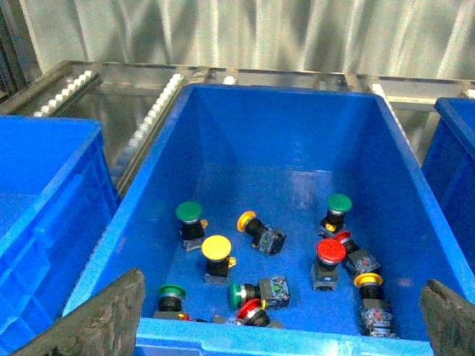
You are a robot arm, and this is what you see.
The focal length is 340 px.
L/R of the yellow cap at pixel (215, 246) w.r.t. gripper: left
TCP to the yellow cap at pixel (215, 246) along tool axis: 28.7 cm
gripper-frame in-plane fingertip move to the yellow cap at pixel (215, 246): left 5.4 cm and down 20.0 cm
